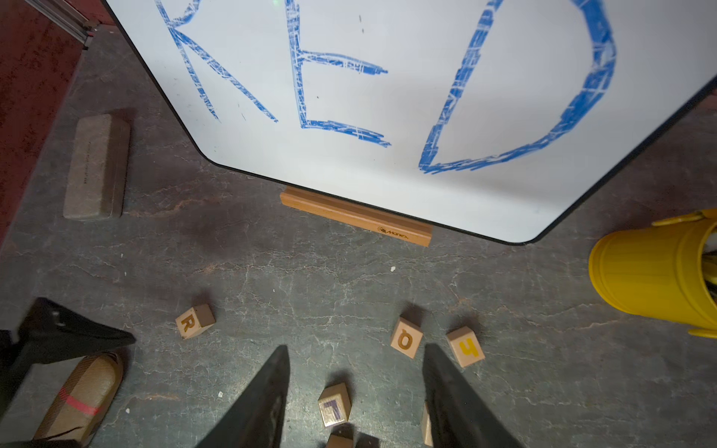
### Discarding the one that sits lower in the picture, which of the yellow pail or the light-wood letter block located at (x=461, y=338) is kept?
The yellow pail.

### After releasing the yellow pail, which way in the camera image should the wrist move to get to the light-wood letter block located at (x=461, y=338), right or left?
Left.

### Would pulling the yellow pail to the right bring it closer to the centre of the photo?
No.

